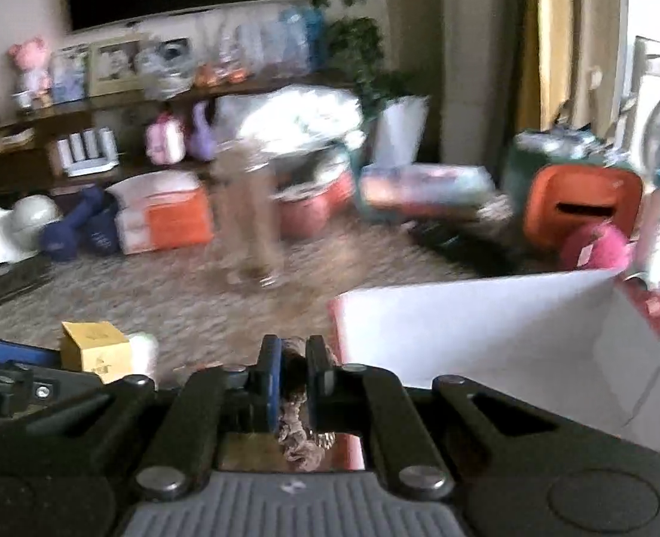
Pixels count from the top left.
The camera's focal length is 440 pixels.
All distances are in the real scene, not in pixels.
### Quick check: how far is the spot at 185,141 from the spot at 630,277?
5.8 ft

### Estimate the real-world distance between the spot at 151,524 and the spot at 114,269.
2.0 ft

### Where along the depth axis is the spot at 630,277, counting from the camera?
1.6 ft

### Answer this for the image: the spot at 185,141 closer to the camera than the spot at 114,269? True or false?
false

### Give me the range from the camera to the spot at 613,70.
4.1 ft

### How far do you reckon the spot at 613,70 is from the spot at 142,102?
6.0 ft

